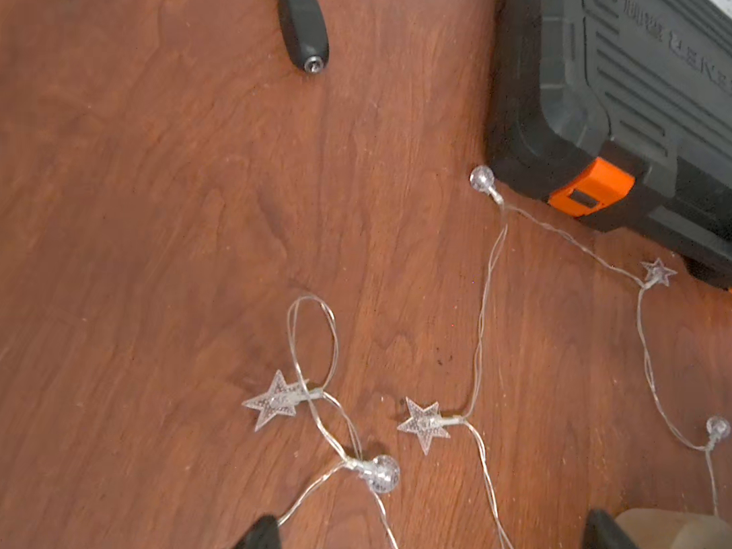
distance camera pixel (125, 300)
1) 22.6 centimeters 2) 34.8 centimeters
1) 22.6 centimeters
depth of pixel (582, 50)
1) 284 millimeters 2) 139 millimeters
1) 284 millimeters
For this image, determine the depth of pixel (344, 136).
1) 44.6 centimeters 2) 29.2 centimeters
2) 29.2 centimeters
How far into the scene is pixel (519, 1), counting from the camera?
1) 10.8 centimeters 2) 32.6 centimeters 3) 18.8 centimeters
2) 32.6 centimeters
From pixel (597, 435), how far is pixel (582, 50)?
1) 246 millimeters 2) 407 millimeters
1) 246 millimeters
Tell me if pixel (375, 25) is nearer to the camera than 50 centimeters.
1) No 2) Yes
2) Yes
